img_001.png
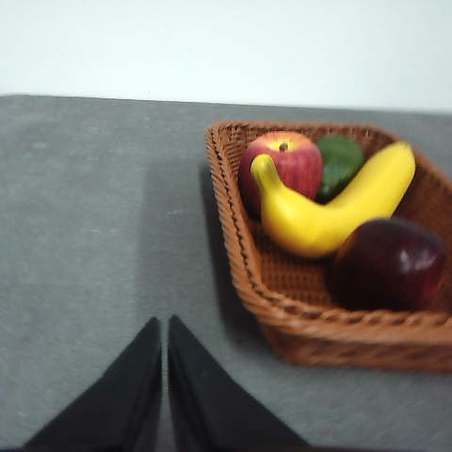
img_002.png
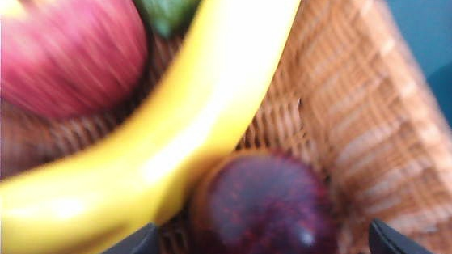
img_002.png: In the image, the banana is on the left.
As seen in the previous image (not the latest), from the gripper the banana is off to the right.
